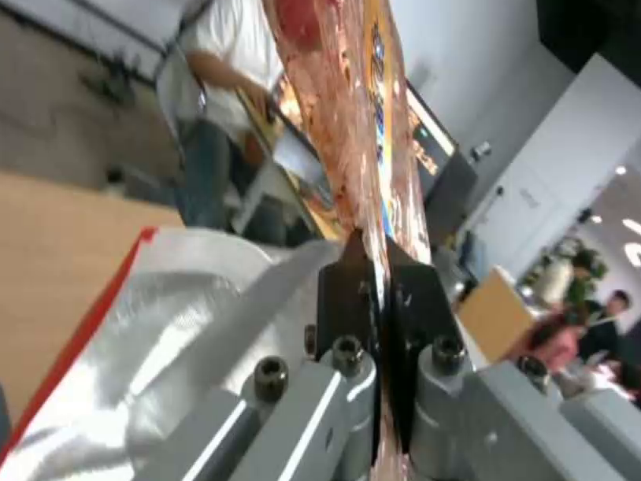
**Question:** What is the depth value of point (24, 79) (feet)? Format: JSON
**Answer:** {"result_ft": 6.9}

**Question:** Do you think point (469, 1) or point (194, 109) is closer to the camera? Format: JSON
**Answer:** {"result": "point (194, 109)"}

**Question:** How far from the camera would you say point (20, 134) is (feet)? Format: JSON
**Answer:** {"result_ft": 6.1}

**Question:** Between point (107, 173) and point (324, 28), which is at greater depth? Format: JSON
**Answer:** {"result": "point (107, 173)"}

**Question:** How far is point (42, 319) from where the picture was taken (feet)? Format: JSON
**Answer:** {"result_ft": 1.5}

**Question:** How far apart are point (20, 134) and point (107, 173) in real space, point to point (feet)? Format: JSON
**Answer:** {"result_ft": 1.3}

